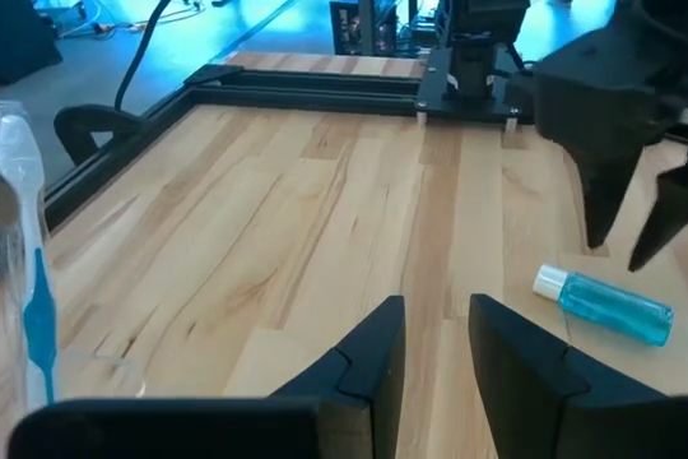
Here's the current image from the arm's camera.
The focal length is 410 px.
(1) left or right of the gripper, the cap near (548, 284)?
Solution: Going by the photo, right.
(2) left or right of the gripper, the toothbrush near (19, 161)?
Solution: Going by the photo, left.
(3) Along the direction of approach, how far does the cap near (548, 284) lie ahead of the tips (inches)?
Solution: Close to 7 inches.
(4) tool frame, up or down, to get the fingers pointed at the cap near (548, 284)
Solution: Move the gripper down.
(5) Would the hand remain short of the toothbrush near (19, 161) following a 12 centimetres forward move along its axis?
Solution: no
